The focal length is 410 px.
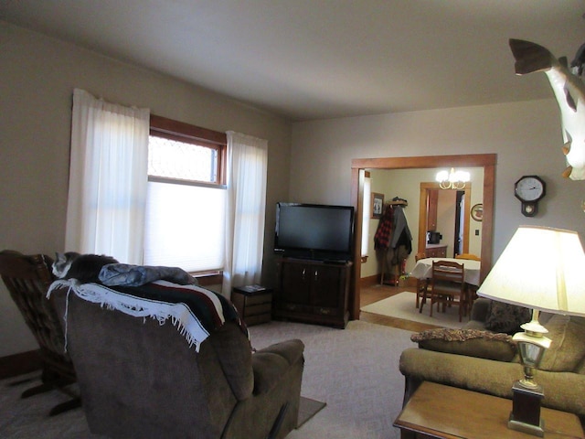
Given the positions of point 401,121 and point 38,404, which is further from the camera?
point 401,121

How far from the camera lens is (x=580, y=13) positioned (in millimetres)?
2500

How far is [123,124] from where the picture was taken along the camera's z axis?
365 centimetres

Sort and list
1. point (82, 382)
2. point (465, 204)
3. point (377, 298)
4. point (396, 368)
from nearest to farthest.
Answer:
point (82, 382) < point (396, 368) < point (377, 298) < point (465, 204)

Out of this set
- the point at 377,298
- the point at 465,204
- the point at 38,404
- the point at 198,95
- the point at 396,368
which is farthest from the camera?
the point at 465,204

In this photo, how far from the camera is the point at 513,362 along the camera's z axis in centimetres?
198

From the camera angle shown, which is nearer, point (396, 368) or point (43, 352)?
point (43, 352)

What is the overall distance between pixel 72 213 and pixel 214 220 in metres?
1.62

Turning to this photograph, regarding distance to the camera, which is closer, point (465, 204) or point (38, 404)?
point (38, 404)

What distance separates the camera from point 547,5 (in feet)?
7.95

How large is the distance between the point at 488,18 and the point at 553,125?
2.16 meters

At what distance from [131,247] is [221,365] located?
7.88ft

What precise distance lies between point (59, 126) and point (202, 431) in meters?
2.71

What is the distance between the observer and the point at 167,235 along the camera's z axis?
419 centimetres

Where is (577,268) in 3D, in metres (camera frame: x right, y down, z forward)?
(1.02, 0.18, 1.47)

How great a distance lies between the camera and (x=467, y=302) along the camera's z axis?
5.94 metres

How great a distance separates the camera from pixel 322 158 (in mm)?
5629

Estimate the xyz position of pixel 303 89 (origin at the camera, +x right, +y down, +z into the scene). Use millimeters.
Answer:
(119, -1358, 4273)

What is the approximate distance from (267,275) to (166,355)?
13.2ft

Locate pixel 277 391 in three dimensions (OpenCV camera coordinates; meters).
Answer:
(-0.08, 0.88, 2.09)

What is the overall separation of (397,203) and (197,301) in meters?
7.35

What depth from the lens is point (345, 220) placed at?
507 centimetres

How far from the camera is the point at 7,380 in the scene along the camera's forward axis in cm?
302
